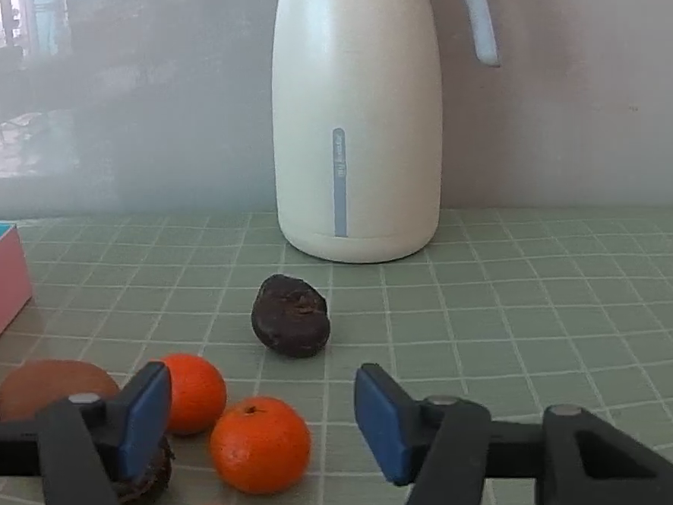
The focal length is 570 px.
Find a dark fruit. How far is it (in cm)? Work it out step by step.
Pixel: (290, 316)
Edge pixels: (252, 304), (330, 330)
Apparent size = sqrt((330 - 252)^2 + (330 - 304)^2) = 82 px
True size ≈ 4.6 cm
Depth = focal length * true size / apparent size = 570 * 4.6 / 82 = 32.0 cm
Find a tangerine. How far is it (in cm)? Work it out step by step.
Pixel: (260, 444)
Edge pixels: (209, 446), (311, 446)
Apparent size = 311 - 209 = 102 px
True size ≈ 4.2 cm
Depth = focal length * true size / apparent size = 570 * 4.2 / 102 = 23.5 cm
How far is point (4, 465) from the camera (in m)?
0.08
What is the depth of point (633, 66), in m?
0.44
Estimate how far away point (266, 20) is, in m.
0.48
